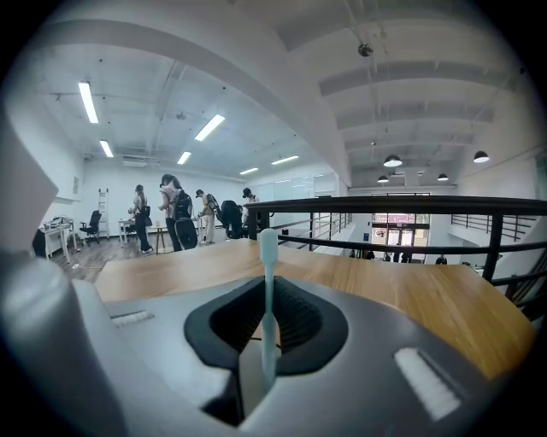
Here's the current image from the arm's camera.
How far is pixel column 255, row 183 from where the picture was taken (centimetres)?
Close to 609.2 cm.
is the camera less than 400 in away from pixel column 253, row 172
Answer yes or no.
Yes.
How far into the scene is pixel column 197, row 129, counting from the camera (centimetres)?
Pixel column 197, row 129 sits about 306.6 cm away.
